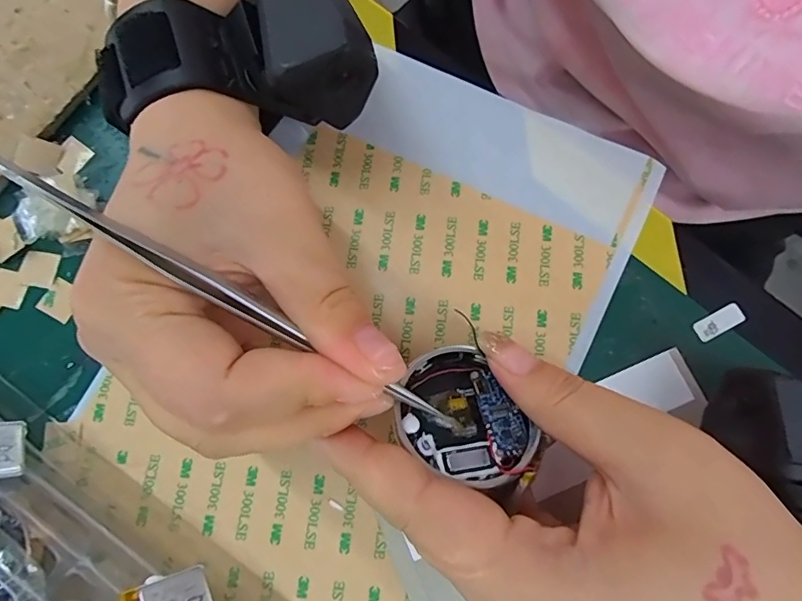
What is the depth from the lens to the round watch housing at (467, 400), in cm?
15.1
